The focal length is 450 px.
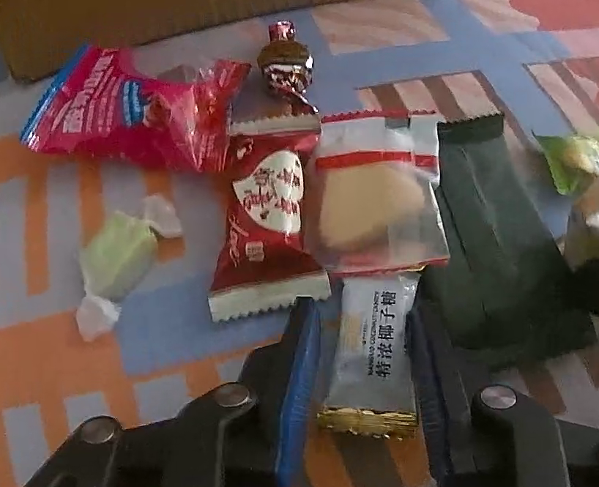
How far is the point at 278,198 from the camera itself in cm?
12.7

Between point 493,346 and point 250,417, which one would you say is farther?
point 493,346

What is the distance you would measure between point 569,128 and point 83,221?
19.8 centimetres

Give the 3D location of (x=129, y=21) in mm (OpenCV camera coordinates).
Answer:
(-77, -93, 169)

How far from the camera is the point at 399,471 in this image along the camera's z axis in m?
0.11

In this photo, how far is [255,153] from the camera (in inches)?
5.37

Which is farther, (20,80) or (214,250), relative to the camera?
(20,80)

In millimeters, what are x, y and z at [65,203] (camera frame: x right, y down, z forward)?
(-86, -12, 148)

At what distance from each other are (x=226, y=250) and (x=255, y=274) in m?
0.01

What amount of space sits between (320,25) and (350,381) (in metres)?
0.16

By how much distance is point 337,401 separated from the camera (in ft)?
0.37

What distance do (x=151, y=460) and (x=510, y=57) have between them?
214mm

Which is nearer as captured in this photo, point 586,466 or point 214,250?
point 586,466

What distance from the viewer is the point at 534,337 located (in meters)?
0.12

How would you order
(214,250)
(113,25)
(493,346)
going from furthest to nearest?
(113,25) → (214,250) → (493,346)

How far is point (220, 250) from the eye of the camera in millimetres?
140

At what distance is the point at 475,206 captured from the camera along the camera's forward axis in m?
0.13

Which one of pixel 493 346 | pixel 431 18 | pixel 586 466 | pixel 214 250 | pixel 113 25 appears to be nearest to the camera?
pixel 586 466

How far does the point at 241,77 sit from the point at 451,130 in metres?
0.08

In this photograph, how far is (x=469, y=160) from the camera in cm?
14.2

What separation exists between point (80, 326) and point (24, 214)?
0.177 ft

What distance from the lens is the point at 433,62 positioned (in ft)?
0.59

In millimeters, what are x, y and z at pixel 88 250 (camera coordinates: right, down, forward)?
(-66, 3, 131)
